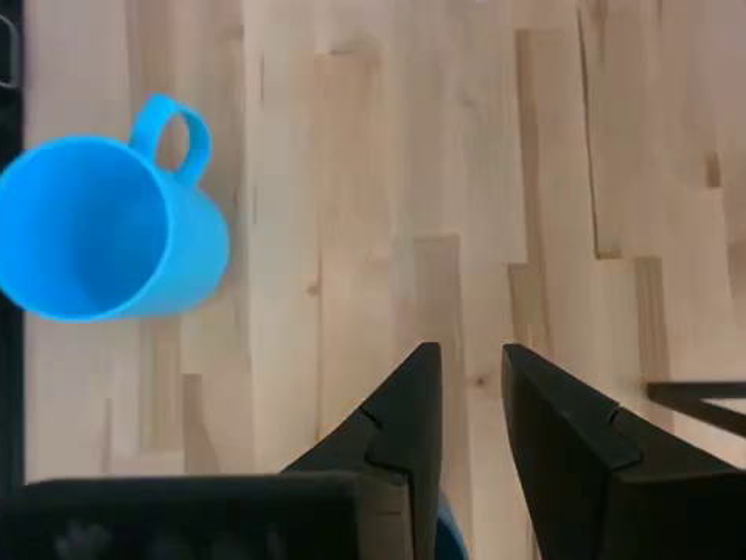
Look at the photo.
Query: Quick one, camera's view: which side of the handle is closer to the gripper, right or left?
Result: Right
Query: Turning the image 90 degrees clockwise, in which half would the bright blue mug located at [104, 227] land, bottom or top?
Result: Top
